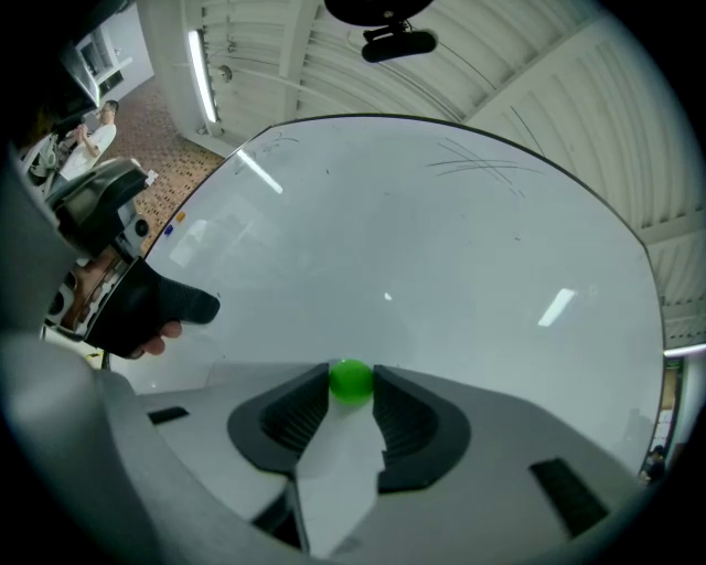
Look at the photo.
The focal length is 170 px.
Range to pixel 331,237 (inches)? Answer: Roughly 6.9 in.
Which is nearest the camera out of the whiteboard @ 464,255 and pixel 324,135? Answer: Pretty sure it's the whiteboard @ 464,255.
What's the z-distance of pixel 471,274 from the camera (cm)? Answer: 13.6 cm from the camera.
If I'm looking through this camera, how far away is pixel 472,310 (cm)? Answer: Close to 12.1 cm.
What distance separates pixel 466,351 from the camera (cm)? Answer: The camera is 10.8 cm from pixel 466,351.
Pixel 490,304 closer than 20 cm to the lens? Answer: yes
